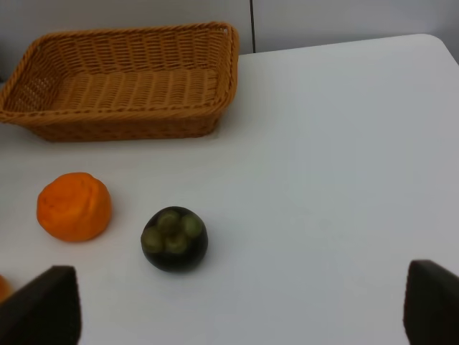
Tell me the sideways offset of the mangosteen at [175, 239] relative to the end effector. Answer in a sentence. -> The left/right displacement of the mangosteen at [175, 239] relative to the tool tip is 4.4 centimeters to the left.
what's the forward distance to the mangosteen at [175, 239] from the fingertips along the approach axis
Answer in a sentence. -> Depth-wise, along the approach, the mangosteen at [175, 239] lies in front of the fingers by 23.5 centimeters.
